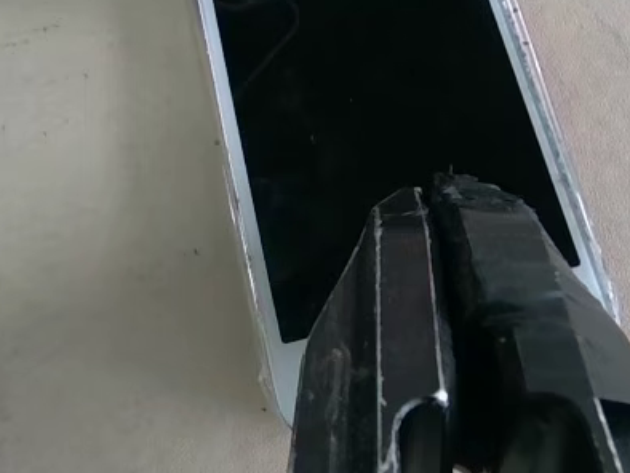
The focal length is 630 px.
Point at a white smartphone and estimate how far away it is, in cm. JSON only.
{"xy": [381, 72], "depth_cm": 11.3}
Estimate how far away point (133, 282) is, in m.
0.110
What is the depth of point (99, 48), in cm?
12.4
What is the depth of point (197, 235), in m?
0.111
